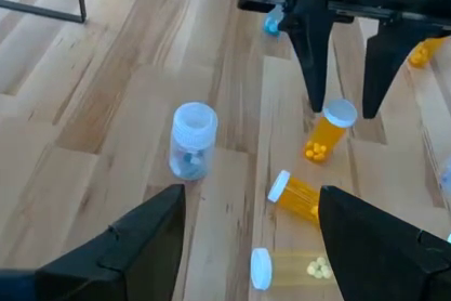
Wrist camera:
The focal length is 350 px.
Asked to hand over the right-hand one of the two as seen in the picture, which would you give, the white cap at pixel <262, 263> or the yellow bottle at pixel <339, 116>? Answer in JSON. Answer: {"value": "the yellow bottle"}
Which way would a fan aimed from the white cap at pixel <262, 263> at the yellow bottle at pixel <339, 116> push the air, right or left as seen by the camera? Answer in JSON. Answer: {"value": "right"}
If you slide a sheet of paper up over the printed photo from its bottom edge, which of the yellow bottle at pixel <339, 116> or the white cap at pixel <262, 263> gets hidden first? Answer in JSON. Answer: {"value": "the white cap"}
